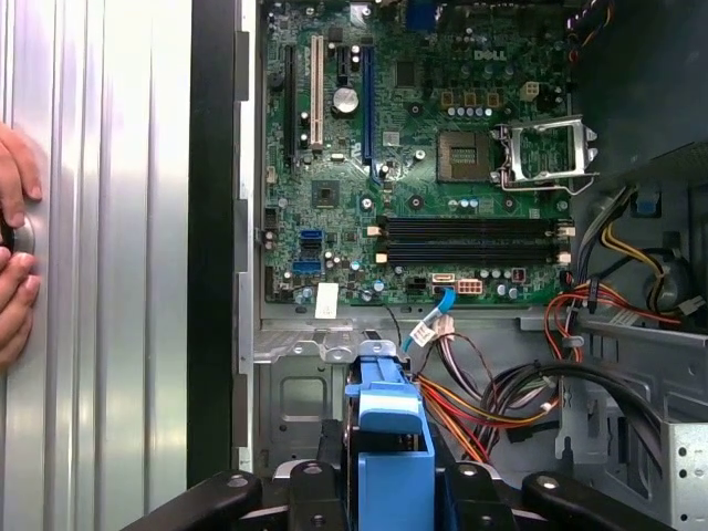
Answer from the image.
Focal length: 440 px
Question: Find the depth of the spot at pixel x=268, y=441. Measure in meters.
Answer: 0.35 m

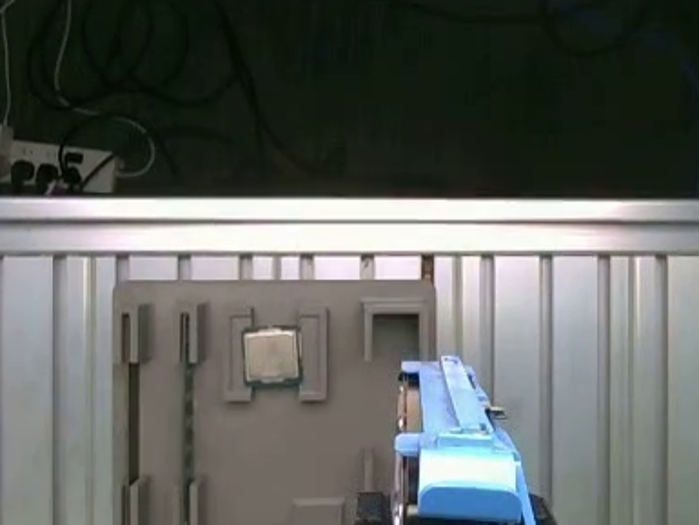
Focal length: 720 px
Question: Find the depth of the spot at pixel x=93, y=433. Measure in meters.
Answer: 0.48 m

